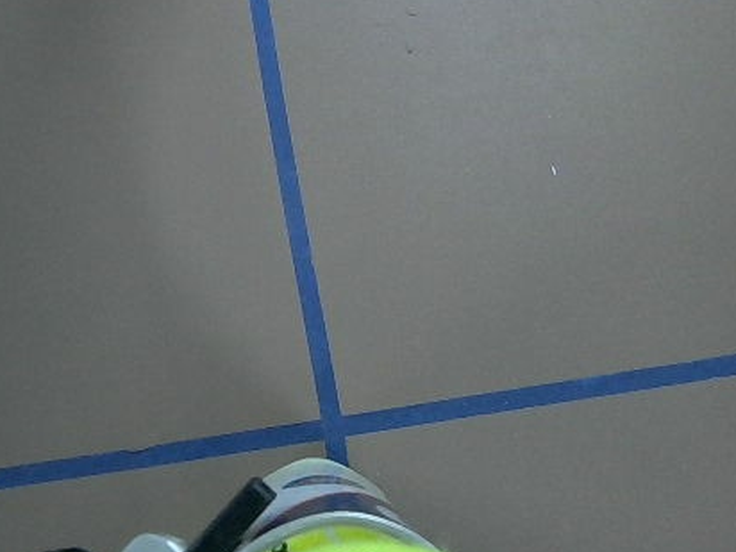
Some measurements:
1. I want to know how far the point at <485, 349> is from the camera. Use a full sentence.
Along the camera's viewing axis, the point at <485, 349> is 16.2 in out.
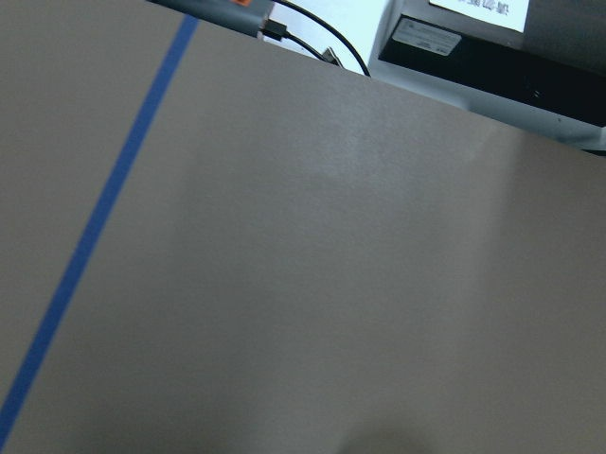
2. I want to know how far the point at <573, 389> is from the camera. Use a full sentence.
Along the camera's viewing axis, the point at <573, 389> is 10.0 in out.
